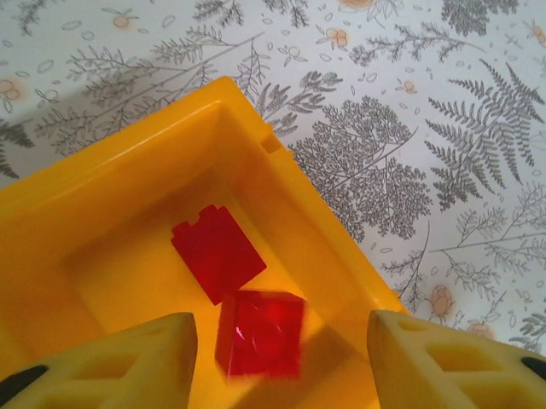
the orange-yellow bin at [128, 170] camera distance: 13.0 cm
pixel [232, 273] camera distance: 16.3 cm
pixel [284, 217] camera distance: 15.4 cm
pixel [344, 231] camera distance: 13.4 cm
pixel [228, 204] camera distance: 20.1 cm
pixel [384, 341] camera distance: 8.2 cm
